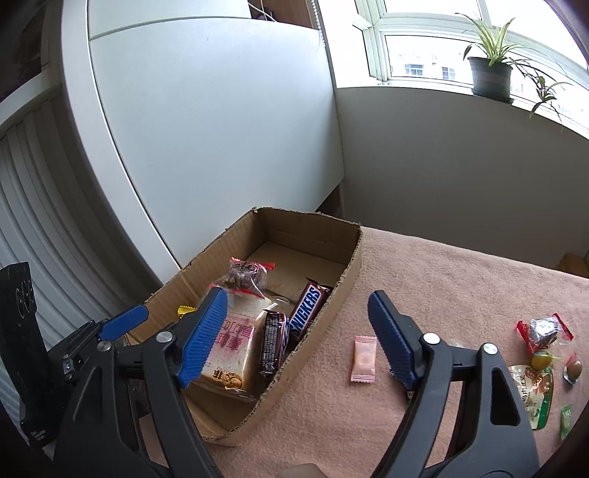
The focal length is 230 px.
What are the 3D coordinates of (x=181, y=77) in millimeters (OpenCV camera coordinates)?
(-160, -219, 234)

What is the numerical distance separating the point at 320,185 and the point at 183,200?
0.419 meters

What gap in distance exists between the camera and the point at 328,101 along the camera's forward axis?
581 millimetres

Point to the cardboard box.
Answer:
(346, 283)

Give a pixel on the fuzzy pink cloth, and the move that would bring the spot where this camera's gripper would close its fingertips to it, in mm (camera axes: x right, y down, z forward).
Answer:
(442, 279), offset (176, 21, 100)

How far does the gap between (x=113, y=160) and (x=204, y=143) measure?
0.476ft

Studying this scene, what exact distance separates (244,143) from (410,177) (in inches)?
20.54

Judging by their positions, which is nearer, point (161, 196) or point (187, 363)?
point (187, 363)

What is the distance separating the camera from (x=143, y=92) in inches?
7.75

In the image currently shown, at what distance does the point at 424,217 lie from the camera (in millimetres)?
678

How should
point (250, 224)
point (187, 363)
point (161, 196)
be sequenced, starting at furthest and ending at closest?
point (250, 224) → point (161, 196) → point (187, 363)

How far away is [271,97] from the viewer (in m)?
0.396

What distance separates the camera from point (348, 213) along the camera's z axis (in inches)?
33.67

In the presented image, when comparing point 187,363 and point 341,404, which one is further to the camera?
point 341,404

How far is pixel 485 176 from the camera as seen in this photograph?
0.479 metres

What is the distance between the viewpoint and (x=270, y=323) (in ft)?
0.604

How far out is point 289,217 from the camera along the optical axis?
0.300m

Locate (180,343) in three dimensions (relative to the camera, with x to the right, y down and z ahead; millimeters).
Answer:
(-43, 42, 70)

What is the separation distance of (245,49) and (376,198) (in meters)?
0.617
